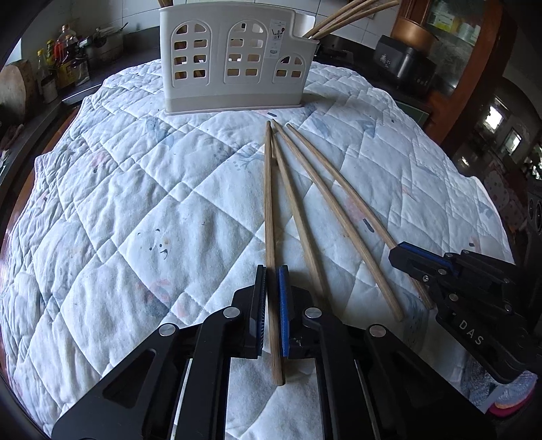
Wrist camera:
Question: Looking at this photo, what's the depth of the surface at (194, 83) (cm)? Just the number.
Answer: 19.3

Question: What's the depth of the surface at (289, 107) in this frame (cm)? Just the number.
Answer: 26.4

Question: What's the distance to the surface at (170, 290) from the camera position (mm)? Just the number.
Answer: 113

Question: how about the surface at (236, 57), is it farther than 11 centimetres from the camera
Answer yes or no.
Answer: yes

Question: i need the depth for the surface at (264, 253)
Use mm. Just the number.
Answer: 138

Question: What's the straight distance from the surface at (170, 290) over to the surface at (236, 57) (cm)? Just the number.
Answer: 23.6

